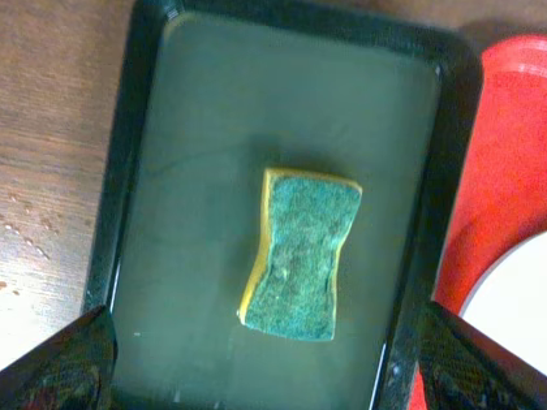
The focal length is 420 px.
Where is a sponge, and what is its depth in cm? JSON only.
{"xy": [310, 201], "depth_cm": 23.9}
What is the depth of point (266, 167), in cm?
26.2
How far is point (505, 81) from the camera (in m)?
0.264
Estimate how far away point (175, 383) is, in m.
0.268
